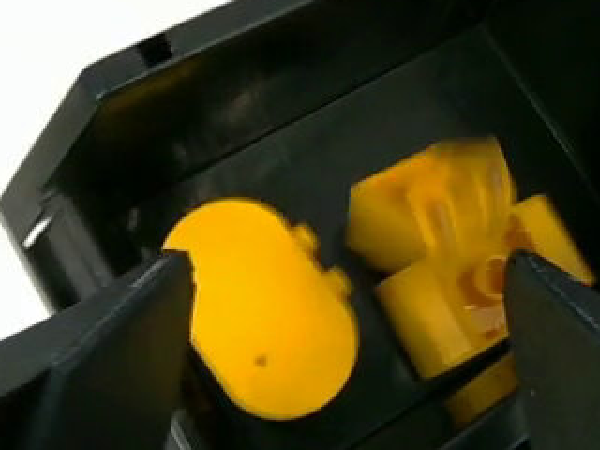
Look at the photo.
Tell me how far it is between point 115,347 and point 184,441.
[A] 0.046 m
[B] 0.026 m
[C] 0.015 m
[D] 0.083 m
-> [D] 0.083 m
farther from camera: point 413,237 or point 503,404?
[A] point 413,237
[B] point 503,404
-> [A] point 413,237
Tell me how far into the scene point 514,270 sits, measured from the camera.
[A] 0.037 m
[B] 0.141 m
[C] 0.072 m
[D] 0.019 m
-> [B] 0.141 m
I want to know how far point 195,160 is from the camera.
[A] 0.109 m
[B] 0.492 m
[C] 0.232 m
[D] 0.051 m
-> [C] 0.232 m
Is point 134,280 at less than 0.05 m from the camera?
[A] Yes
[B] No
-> [B] No
